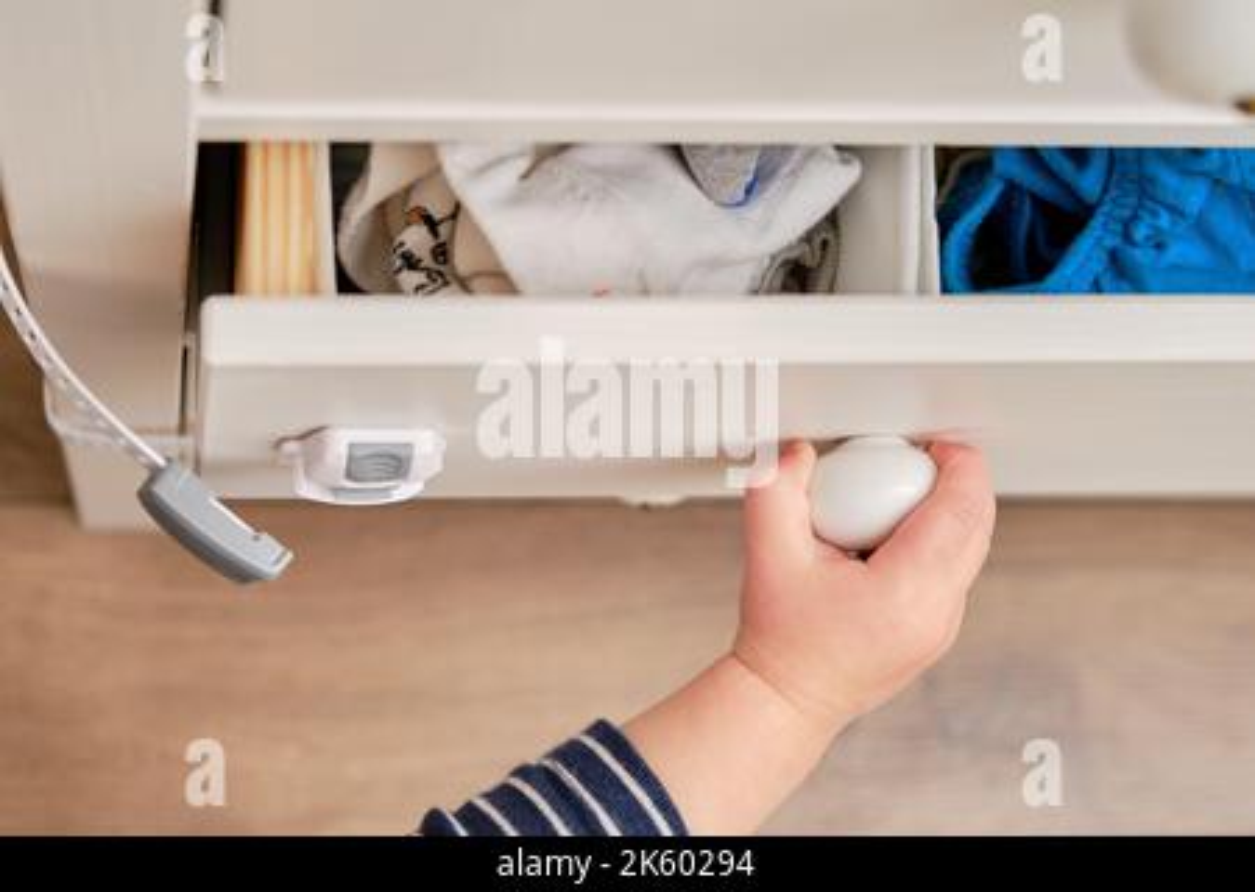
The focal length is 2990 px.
camera to the white plastic latch distance pls
Measure in cm.
=> 101.3
Need the farther of the spot at (x=37, y=650) and the spot at (x=486, y=45) from the camera.
=> spot at (x=37, y=650)
How far off is the spot at (x=603, y=642) from whoever took this picture? Measure in cm.
=> 131.1
What's the depth to the spot at (x=124, y=129)? Measure in cm.
=> 86.9
Between the spot at (x=603, y=642) and the white plastic latch at pixel (x=363, y=464), how far is it? Measure in cm.
=> 31.8
So how far is the spot at (x=37, y=650) from the spot at (x=124, y=129)? Measure in cm.
=> 46.3
